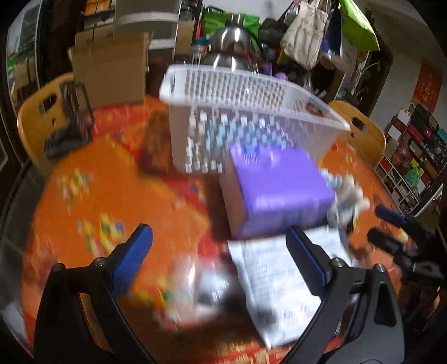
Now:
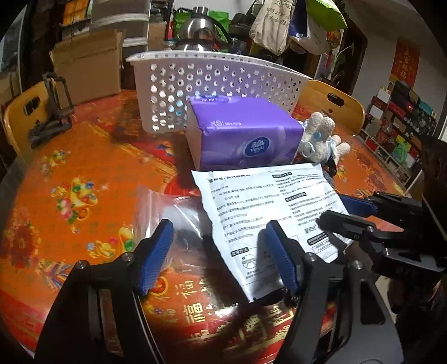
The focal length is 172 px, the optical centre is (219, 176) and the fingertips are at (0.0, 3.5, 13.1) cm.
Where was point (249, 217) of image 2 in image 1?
[274, 288]
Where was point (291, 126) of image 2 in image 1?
[324, 197]
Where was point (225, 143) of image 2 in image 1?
[265, 219]
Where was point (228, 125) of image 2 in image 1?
[271, 203]
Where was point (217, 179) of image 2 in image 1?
[250, 255]
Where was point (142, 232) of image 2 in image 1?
[183, 294]
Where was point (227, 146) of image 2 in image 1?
[266, 221]
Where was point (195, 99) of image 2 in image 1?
[237, 156]
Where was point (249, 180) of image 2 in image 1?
[276, 256]
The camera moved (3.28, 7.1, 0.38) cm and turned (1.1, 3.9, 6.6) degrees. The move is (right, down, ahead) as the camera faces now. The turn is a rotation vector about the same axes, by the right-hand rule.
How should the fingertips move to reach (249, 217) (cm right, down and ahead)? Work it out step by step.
In image 1: (274, 288)
Lens distortion: too large to triangulate
Depth by eye ≈ 13.3 cm
Right of the camera ≈ 2.4 cm
Down from the camera ≈ 3.3 cm
Offset = (right, down, depth) - fingertips = (2.4, 3.3, 13.3) - (0.0, 3.5, 13.1) = (2.4, -0.2, 0.2) cm
Between the fingers? maybe
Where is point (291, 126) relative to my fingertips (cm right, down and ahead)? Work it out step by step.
In image 1: (324, 197)
Lens distortion: too large to triangulate
Depth by eye ≈ 17.1 cm
Right of the camera ≈ 7.9 cm
Down from the camera ≈ -5.4 cm
Offset = (right, down, depth) - fingertips = (7.9, -5.4, 17.1) - (0.0, 3.5, 13.1) = (7.9, -8.9, 4.0) cm
Between the fingers? no
